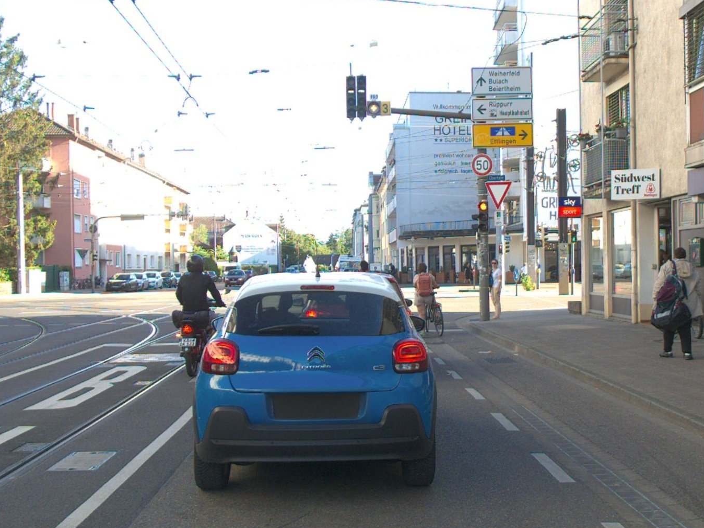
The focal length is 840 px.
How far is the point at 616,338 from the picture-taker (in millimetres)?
15460

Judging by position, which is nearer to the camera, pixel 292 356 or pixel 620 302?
pixel 292 356

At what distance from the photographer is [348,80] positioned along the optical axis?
2294 centimetres

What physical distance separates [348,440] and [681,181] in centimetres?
1275

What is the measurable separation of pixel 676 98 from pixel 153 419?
40.1ft

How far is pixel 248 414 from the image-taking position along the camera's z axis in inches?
217

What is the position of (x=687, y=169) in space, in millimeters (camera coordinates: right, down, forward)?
(6487, -1743, 15966)

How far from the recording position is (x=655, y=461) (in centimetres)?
659

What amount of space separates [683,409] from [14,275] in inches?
2327

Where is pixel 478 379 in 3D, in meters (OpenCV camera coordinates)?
(1.80, 1.57, 11.89)

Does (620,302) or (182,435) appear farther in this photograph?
(620,302)

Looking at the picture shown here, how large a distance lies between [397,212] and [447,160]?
6263 mm

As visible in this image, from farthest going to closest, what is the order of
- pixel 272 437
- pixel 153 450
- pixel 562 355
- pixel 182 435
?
pixel 562 355
pixel 182 435
pixel 153 450
pixel 272 437

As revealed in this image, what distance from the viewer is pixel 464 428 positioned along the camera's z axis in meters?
8.29

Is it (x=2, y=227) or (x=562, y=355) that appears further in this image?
(x=2, y=227)

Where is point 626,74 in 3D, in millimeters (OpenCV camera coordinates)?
(6404, -4202, 19296)

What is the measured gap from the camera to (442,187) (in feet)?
242

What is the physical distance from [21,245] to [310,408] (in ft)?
195

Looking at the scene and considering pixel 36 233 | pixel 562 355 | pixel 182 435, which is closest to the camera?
pixel 182 435

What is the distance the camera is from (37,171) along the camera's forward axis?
68888mm

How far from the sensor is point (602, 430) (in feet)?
26.2

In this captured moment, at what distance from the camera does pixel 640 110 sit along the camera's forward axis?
1843 cm

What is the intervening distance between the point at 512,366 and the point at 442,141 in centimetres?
6200
